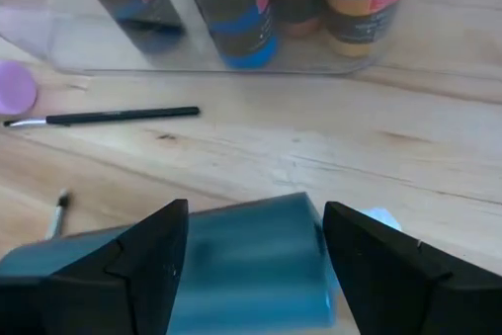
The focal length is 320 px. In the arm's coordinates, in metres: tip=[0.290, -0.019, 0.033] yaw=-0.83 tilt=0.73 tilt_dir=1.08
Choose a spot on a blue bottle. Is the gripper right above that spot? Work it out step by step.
Blue bottle: pixel (236, 251)
Going straight down, the gripper lands at: (260, 215)
Gap right in the image ≈ -0.008 m
Gap up in the image ≈ -0.013 m
Image right, in the arm's axes = (cos(yaw), sin(yaw)) = (cos(-0.83), sin(-0.83)) = (0.675, -0.738)
Image up, in the arm's axes = (-sin(yaw), cos(yaw)) = (0.738, 0.675)
Move = gap right · image right + gap up · image up = -0.008 · (0.675, -0.738) + (-0.013) · (0.738, 0.675) = (-0.015, -0.003) m
New position = tip + move = (0.290, -0.019) + (-0.015, -0.003) = (0.275, -0.022) m
Distance to move = √((-0.015)² + (-0.003)²) = 0.015 m
Lined up (within 0.02 m)? 0.015 < 0.02, so yes
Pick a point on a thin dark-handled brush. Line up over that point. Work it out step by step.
Thin dark-handled brush: pixel (103, 117)
Going straight down, the gripper lands at: (260, 215)
Gap right in the image ≈ -0.105 m
Gap up in the image ≈ 0.070 m
Image right, in the arm's axes = (cos(yaw), sin(yaw)) = (cos(-0.83), sin(-0.83)) = (0.675, -0.738)
Image up, in the arm's axes = (-sin(yaw), cos(yaw)) = (0.738, 0.675)
Move = gap right · image right + gap up · image up = -0.105 · (0.675, -0.738) + 0.070 · (0.738, 0.675) = (-0.019, 0.125) m
New position = tip + move = (0.290, -0.019) + (-0.019, 0.125) = (0.271, 0.106) m
Distance to move = √((-0.019)² + 0.125²) = 0.126 m
Lined up before the move (within 0.02 m)? 0.126 ≥ 0.02, so no
